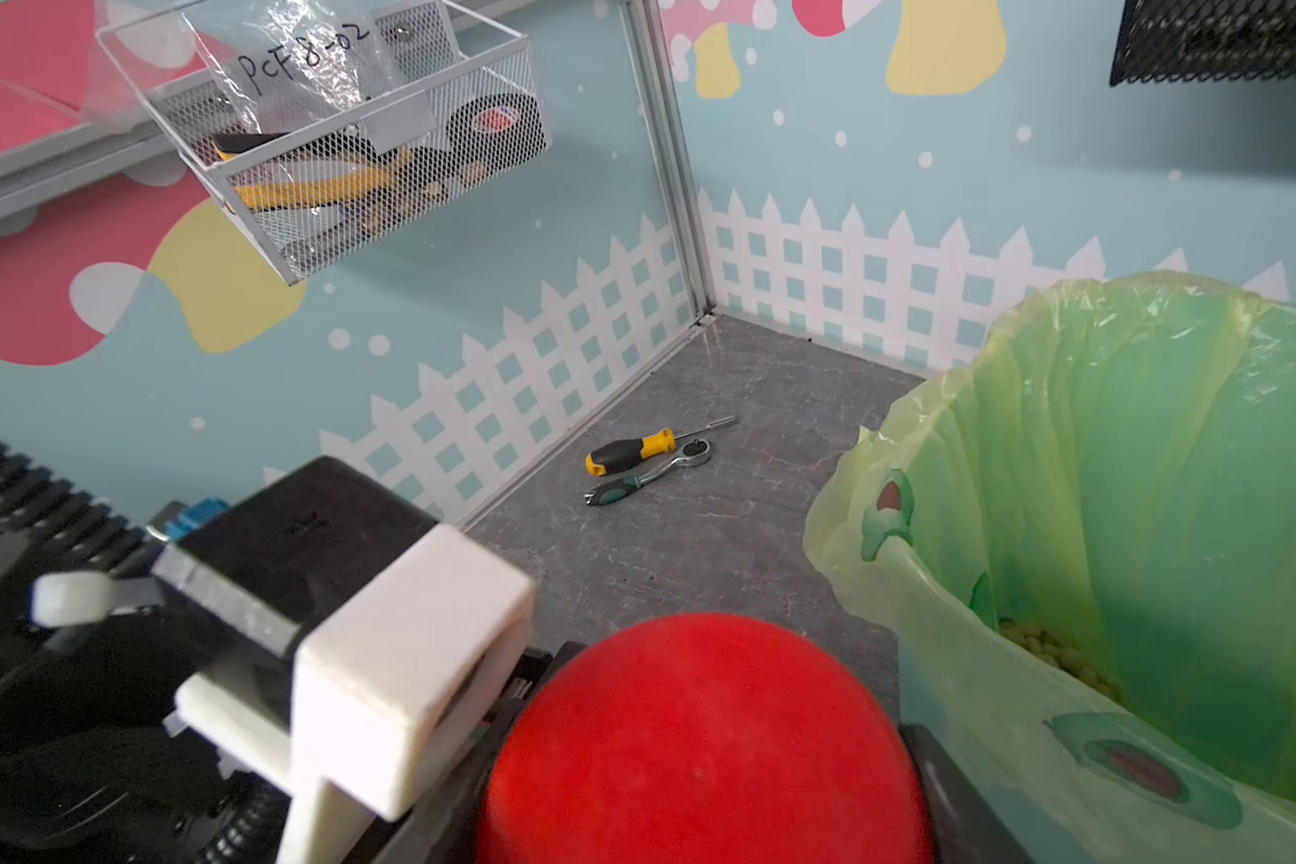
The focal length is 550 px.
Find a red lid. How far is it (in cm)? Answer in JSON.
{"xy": [707, 813], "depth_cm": 6.9}
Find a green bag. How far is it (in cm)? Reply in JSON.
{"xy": [1189, 466], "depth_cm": 27.7}
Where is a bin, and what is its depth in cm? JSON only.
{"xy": [1189, 856], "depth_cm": 16.6}
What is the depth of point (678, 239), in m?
0.830
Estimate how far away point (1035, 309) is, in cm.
27.2
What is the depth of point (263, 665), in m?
0.080
